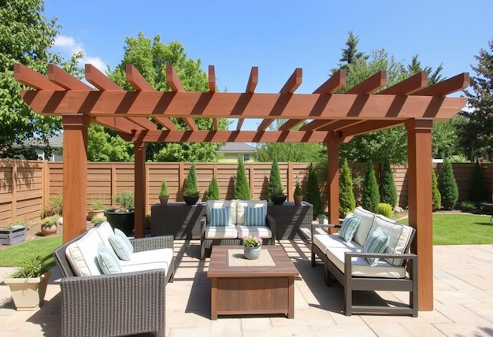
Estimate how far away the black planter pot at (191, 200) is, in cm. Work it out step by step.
Edges: (183, 198), (199, 197)
Real size ≈ 37.3 cm
Size in pixels = √((199 - 183)² + (198 - 197)²) = 16 px
Focal length ≈ 310 px
Depth = focal length · real size / size in pixels = 310 · 37.3 / 16 = 722.7 cm
